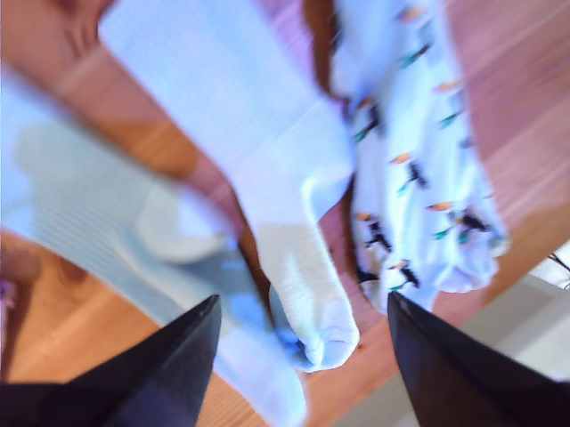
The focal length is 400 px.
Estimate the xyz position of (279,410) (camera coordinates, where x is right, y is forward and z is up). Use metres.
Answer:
(-0.007, 0.236, -0.112)

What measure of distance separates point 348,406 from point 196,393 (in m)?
0.205

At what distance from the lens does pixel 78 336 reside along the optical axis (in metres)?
0.246

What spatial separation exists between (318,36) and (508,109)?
118mm

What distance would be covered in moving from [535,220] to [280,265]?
17.3 centimetres

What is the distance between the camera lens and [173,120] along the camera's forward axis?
21.6 centimetres

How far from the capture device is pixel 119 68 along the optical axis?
0.205m

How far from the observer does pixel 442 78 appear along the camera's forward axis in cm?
19.2

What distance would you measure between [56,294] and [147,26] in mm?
160

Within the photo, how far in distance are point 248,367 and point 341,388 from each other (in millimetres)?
82

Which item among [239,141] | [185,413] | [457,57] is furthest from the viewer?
[457,57]

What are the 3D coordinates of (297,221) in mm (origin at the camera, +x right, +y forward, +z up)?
(3, 191, -2)

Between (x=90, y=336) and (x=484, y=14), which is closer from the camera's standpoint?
(x=484, y=14)

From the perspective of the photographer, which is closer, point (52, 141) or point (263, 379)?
point (52, 141)

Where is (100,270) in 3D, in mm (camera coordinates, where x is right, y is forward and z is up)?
(-108, 229, -30)

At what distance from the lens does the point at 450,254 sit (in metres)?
0.231

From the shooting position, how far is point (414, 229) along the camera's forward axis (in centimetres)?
21.9

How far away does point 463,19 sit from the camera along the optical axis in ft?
0.709

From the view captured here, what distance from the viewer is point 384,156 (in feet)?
0.640

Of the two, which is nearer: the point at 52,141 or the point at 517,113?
the point at 52,141

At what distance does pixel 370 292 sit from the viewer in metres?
0.244

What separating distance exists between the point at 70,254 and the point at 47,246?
1.3 centimetres

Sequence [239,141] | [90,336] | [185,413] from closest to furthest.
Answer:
1. [185,413]
2. [239,141]
3. [90,336]
